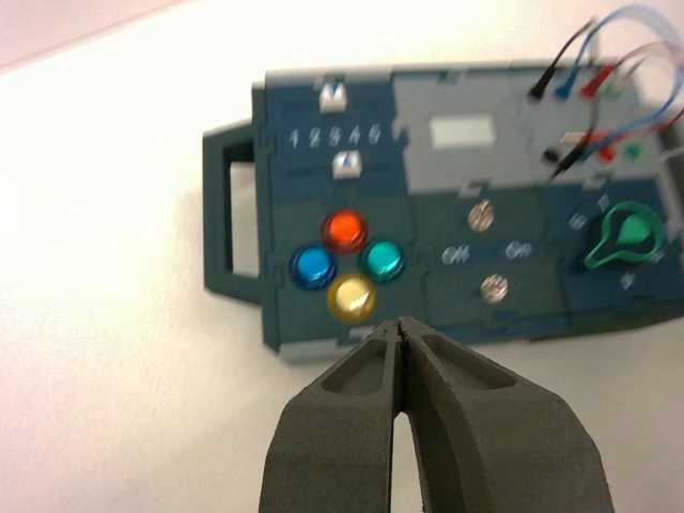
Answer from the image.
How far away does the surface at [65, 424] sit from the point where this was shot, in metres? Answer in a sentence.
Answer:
From the lens, the surface at [65, 424] is about 0.370 metres away.
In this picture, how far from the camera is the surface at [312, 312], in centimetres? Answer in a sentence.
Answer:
The distance between the lens and the surface at [312, 312] is 31.4 centimetres.
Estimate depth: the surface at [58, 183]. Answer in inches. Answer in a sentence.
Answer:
The surface at [58, 183] appears at a camera distance of 17.0 inches.
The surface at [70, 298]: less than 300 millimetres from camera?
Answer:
nope
